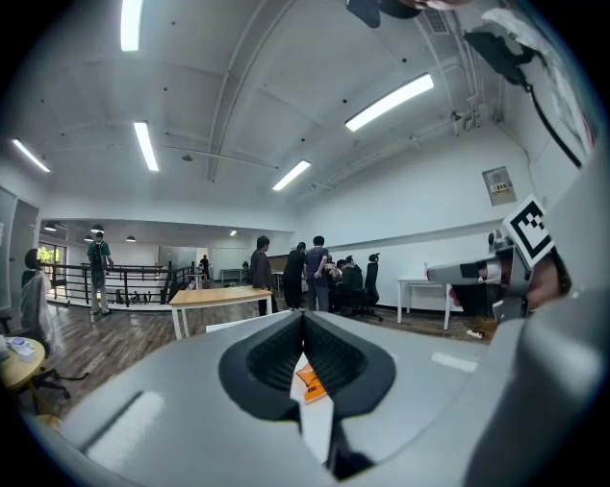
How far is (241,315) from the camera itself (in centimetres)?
245.5

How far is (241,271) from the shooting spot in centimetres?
448.8

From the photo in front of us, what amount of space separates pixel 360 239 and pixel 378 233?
39.9cm

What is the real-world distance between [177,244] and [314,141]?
4.680 m

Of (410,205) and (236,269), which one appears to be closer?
(410,205)

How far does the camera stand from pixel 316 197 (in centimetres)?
376.6

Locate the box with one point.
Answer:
(311, 381)

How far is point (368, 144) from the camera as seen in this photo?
7.302 feet

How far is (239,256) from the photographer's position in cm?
452.2

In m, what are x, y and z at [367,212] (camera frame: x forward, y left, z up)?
(2.716, -1.227, 0.608)

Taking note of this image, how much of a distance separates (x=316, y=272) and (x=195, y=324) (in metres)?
2.195

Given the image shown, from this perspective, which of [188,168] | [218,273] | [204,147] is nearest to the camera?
[204,147]

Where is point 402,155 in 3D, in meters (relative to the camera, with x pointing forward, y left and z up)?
(2.089, -1.762, 1.586)

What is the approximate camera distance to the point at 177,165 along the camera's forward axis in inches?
89.18

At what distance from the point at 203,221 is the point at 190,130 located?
1.851 meters

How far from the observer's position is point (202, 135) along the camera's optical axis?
5.998 ft

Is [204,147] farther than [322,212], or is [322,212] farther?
[322,212]

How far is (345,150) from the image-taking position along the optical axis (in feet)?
7.841
